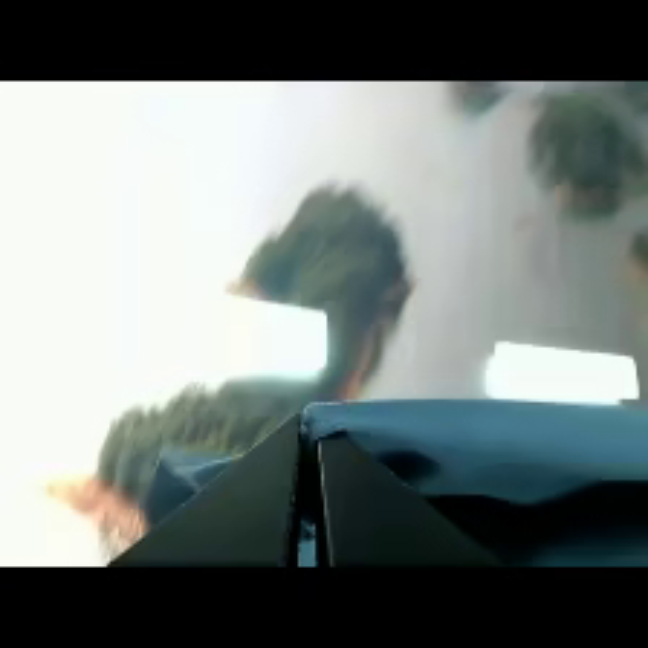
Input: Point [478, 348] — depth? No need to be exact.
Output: 57 centimeters
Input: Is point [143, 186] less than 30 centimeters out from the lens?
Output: No
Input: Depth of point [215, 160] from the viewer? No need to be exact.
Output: 47 centimeters
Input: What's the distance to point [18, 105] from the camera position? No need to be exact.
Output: 41 centimeters
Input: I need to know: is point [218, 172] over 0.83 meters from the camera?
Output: No
